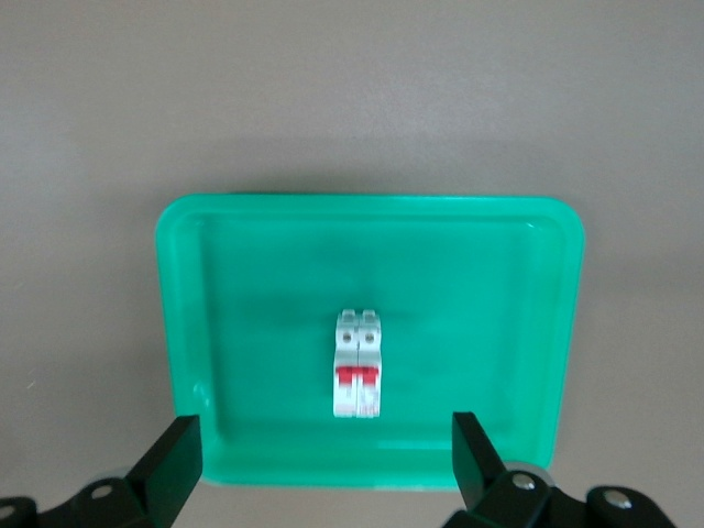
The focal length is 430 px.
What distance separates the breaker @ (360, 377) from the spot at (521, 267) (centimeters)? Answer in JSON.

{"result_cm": 16}

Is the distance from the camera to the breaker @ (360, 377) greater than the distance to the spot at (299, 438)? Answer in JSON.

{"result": false}

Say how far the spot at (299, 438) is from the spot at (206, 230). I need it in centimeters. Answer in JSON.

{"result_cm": 21}

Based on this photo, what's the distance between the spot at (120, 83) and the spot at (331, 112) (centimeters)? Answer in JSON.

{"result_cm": 16}

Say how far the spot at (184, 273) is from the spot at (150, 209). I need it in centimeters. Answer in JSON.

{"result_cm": 6}

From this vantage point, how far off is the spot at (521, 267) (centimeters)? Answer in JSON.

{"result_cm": 35}

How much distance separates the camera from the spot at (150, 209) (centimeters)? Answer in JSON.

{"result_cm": 34}

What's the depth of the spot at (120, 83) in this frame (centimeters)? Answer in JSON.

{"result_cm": 32}

